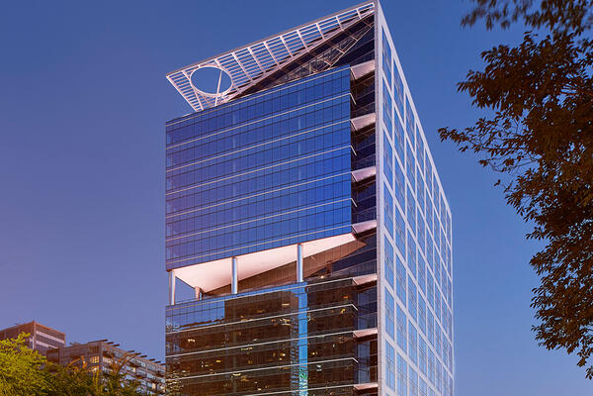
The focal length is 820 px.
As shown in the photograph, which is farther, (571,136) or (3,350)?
(3,350)

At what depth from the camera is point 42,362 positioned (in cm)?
5409

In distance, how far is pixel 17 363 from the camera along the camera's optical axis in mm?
50719

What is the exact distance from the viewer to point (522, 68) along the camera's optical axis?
18.7 meters

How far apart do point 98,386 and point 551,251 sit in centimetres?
3417

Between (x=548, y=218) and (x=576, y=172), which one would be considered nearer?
(x=576, y=172)

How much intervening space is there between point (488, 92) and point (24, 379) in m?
40.6

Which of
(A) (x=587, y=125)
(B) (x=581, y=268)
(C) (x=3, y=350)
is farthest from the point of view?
(C) (x=3, y=350)

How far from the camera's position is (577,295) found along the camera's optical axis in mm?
23484

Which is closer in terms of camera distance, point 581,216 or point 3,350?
point 581,216

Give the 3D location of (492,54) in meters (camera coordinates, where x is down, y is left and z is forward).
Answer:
(-3.27, -4.49, 18.84)

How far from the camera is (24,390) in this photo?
5056 centimetres

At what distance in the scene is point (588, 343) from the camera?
25.0 m

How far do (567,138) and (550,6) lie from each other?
13.1 ft

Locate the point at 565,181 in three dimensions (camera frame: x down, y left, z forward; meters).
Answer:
(-0.39, -6.43, 19.64)

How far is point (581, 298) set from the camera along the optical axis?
77.4 feet

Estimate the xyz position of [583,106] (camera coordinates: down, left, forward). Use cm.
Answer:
(-197, -618, 1773)

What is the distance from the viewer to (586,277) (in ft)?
78.5

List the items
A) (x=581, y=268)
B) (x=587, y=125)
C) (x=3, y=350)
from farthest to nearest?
(x=3, y=350) → (x=581, y=268) → (x=587, y=125)

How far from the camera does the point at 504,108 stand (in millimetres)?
19422

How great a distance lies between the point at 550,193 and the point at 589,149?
252 inches

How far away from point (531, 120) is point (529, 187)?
4024 mm

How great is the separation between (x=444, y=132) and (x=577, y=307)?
6476 mm
